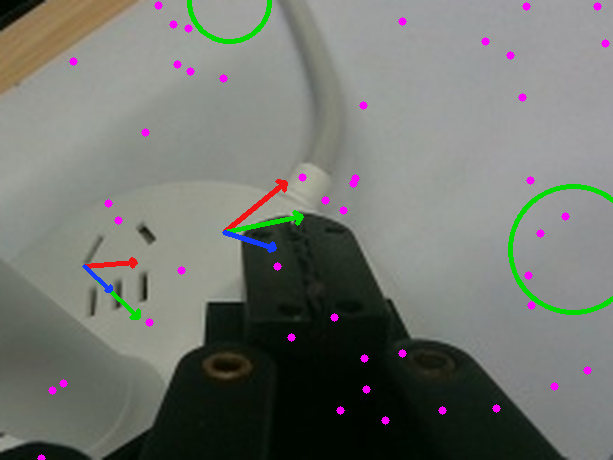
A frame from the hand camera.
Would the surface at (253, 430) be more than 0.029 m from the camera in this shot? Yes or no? yes
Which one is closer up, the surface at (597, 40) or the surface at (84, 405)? the surface at (84, 405)
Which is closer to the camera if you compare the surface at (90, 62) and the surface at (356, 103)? the surface at (356, 103)
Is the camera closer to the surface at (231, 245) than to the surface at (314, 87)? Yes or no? yes
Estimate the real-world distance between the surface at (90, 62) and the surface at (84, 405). 0.180 m
